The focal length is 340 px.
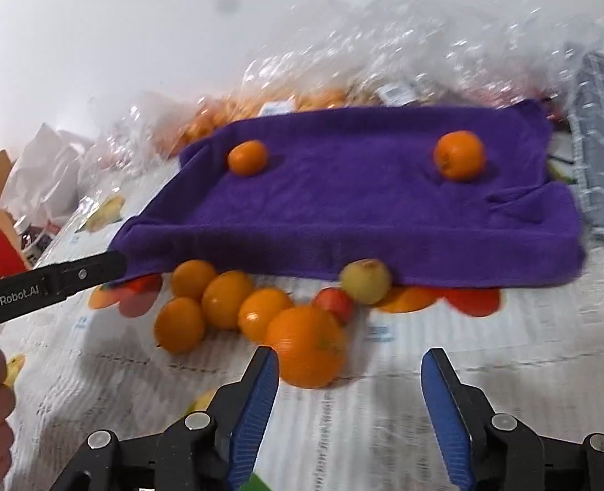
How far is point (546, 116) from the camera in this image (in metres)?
0.259

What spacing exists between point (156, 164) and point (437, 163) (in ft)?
1.147

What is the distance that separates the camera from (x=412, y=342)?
0.171 meters

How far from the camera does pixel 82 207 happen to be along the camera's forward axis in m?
0.378

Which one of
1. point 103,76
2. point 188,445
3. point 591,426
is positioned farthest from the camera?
point 103,76

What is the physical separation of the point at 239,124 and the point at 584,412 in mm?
421

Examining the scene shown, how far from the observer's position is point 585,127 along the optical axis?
23.1cm

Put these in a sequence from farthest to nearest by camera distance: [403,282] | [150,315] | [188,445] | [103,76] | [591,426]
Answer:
[103,76] → [150,315] → [403,282] → [591,426] → [188,445]

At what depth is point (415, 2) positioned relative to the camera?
35.8 centimetres

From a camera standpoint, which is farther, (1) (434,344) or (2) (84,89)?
(2) (84,89)

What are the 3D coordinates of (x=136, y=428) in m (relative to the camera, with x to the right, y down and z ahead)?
(-0.102, 0.104, 0.166)

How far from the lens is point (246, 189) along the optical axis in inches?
12.93

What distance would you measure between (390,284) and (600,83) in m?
0.350

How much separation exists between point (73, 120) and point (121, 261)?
0.650 meters

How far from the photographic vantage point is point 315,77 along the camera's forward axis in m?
0.427

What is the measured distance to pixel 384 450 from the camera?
0.131 meters

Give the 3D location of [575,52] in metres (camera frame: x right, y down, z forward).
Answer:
(0.275, -0.215, 0.232)

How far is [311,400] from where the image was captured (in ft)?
0.527

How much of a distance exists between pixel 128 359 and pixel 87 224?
25.3cm

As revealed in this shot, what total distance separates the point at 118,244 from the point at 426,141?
303mm

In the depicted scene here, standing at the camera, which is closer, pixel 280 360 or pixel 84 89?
pixel 280 360

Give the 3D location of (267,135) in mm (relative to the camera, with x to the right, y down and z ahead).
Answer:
(-42, -128, 384)

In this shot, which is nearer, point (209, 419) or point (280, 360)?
point (209, 419)
